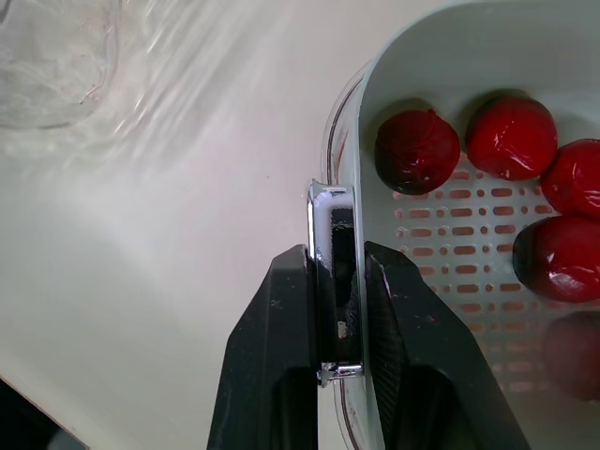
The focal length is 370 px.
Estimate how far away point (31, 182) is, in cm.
20.9
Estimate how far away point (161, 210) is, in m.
0.199
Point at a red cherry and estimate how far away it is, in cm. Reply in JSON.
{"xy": [511, 133], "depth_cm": 12.6}
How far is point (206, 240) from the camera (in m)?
0.195
